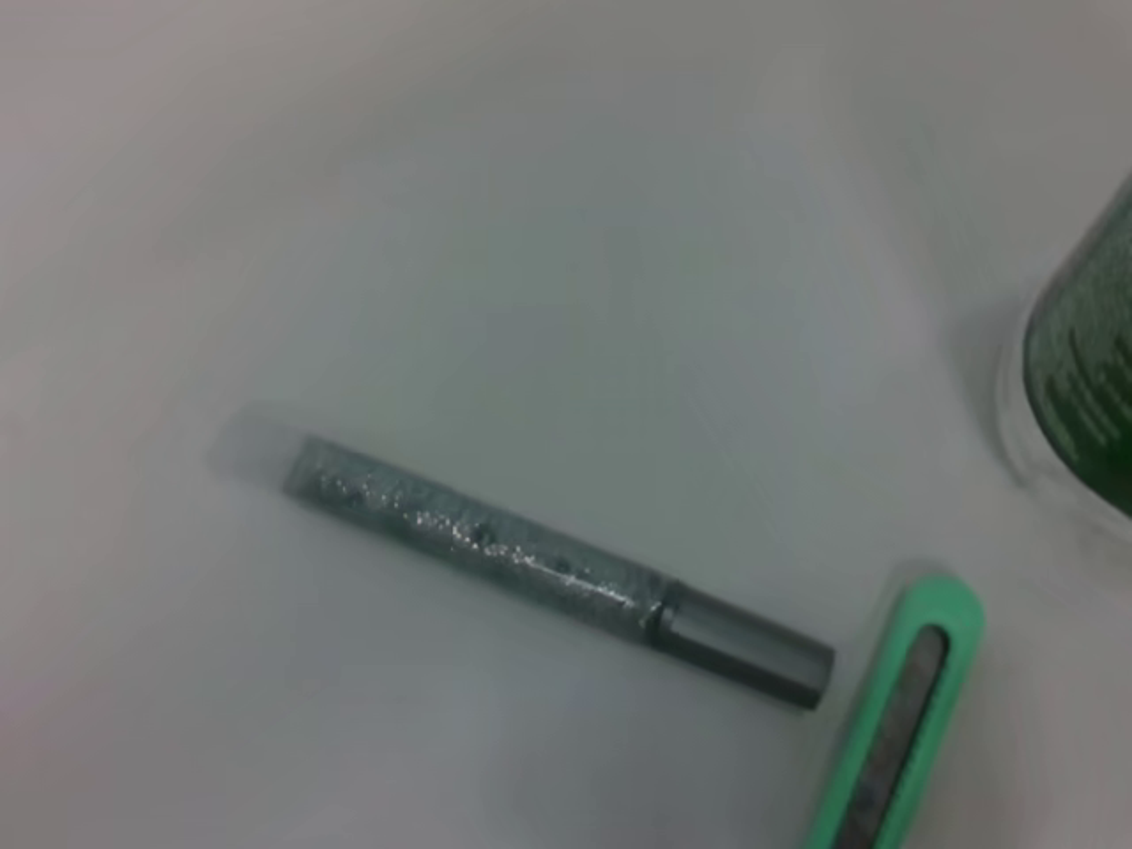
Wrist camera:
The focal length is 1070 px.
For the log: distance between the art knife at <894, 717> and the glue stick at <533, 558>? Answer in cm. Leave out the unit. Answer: 7.3
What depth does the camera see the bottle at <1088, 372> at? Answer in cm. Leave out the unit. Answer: 16.6
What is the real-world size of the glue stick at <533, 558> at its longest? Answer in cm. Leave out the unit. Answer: 11.4
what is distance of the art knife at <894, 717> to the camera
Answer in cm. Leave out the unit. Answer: 20.0
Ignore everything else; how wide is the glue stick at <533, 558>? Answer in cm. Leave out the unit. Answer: 1.4
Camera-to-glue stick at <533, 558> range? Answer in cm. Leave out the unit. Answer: 20.8
